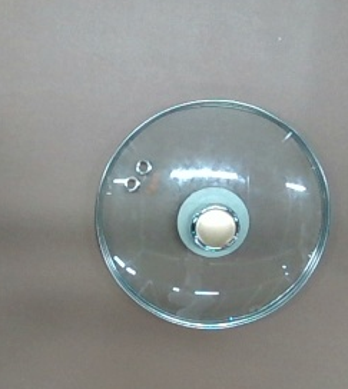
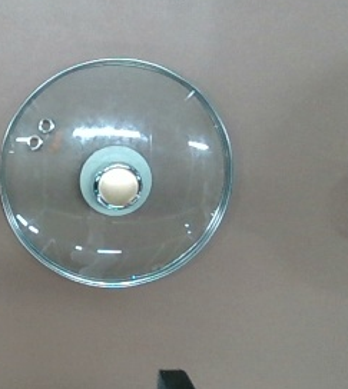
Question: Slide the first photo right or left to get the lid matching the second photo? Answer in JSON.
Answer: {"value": "left"}

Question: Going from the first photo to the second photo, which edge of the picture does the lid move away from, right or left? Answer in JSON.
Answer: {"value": "right"}

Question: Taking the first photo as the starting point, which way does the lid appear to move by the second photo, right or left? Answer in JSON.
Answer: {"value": "left"}

